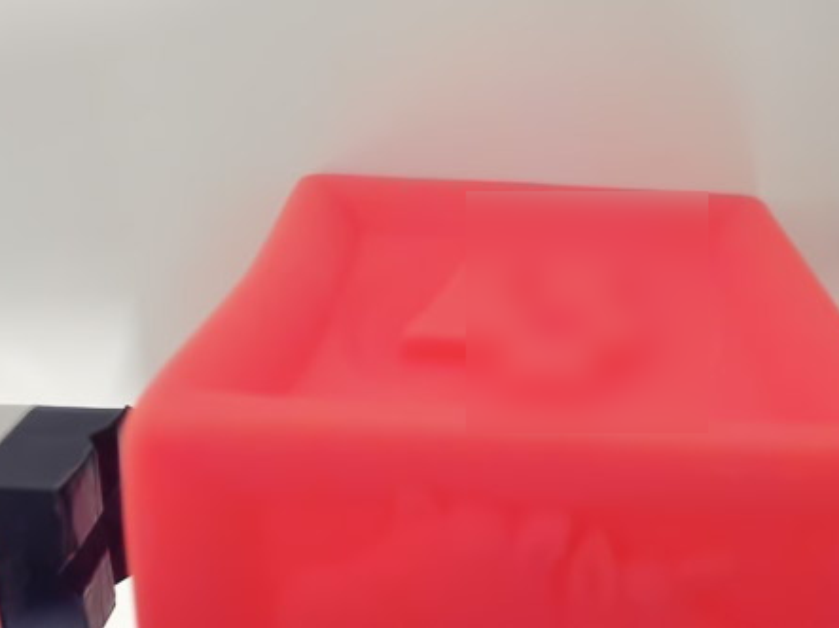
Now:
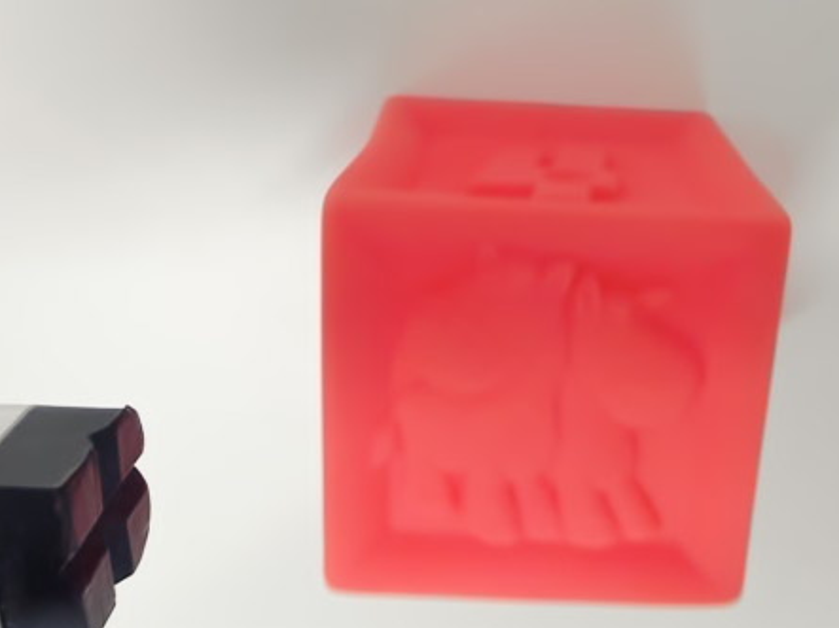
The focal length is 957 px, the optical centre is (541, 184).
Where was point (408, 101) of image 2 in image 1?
[331, 181]
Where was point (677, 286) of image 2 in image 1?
[743, 551]
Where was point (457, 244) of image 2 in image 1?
[366, 489]
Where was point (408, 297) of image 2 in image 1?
[283, 576]
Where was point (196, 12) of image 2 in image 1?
[21, 58]
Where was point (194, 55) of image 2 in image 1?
[22, 120]
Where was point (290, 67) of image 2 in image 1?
[161, 135]
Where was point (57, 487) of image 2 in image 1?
on the gripper
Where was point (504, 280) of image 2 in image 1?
[449, 545]
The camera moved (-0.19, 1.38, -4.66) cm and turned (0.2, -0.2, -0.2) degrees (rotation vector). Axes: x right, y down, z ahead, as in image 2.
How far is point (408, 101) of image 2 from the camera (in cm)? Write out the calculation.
In image 1: (331, 181)
Lens distortion: small
With the camera's turn undone = (331, 181) rotated by (-0.2, 0.2, 0.2) degrees = (335, 184)
Disparity in y = 184 - 101 = 83 px
Pixels from centre = 184 - 184 = 0 px
Depth = (focal length × move down - pixels from centre × move ahead) / disparity = (957 × 1.38 - 0 × (-4.66)) / 83 = (1320.66 - 0) / 83 = 1320.66 / 83 = 15.9 cm
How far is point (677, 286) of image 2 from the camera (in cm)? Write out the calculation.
In image 1: (743, 551)
Lens distortion: small
With the camera's turn undone = (743, 551) rotated by (-0.2, 0.2, 0.2) degrees = (745, 556)
Disparity in y = 556 - 286 = 270 px
Pixels from centre = 556 - 184 = 372 px
Depth = (focal length × move down - pixels from centre × move ahead) / disparity = (957 × 1.38 - 372 × (-4.66)) / 270 = (1320.66 - (-1733.52)) / 270 = 3054.18 / 270 = 11.3 cm
